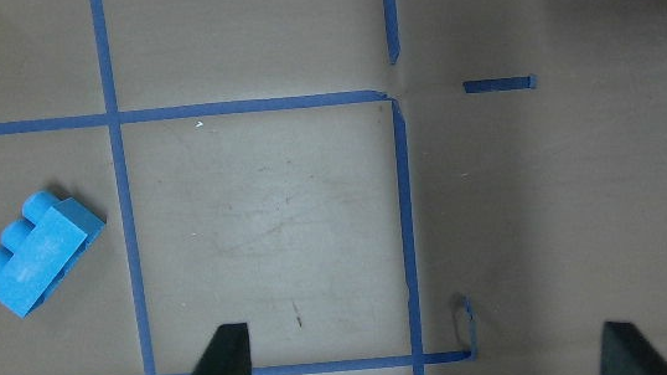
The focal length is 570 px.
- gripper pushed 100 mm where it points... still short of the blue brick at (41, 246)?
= Yes
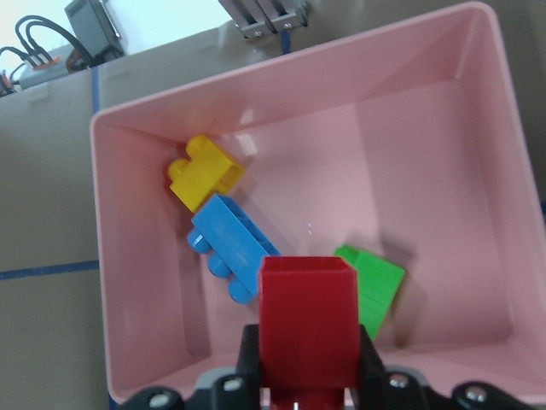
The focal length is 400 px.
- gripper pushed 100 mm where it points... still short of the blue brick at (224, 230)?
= Yes
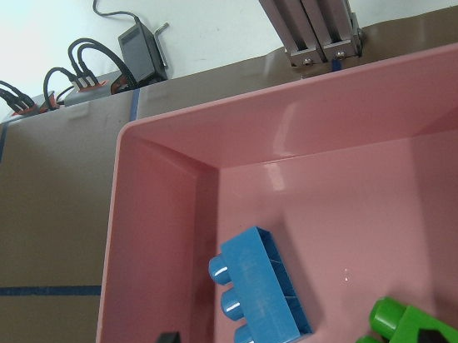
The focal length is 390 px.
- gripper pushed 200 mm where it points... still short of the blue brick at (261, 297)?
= No
